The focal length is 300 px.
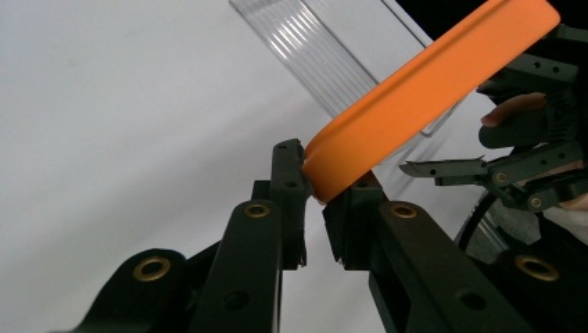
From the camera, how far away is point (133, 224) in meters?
0.23

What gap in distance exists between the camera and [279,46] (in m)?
0.34

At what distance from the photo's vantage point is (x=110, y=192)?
0.23 meters

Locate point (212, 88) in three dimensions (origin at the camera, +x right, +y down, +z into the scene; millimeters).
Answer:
(-78, -76, 290)

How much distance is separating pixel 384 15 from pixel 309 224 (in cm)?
33.3

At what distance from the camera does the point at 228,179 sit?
0.26 metres

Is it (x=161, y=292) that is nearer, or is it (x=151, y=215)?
(x=161, y=292)

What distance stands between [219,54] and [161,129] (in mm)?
103

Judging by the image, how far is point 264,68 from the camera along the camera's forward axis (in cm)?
32.1

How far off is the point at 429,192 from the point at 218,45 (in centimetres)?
28.0

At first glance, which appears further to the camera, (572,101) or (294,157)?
(572,101)

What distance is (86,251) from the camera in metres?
0.21

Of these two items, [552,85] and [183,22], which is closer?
[552,85]

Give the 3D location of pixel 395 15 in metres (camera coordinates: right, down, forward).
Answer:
(0.151, -0.223, 0.443)

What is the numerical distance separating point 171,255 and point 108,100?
241 mm

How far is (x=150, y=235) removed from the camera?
0.741 feet

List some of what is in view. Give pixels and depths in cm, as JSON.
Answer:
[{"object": "case", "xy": [429, 89], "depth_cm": 8.4}]

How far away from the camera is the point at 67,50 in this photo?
0.25 meters
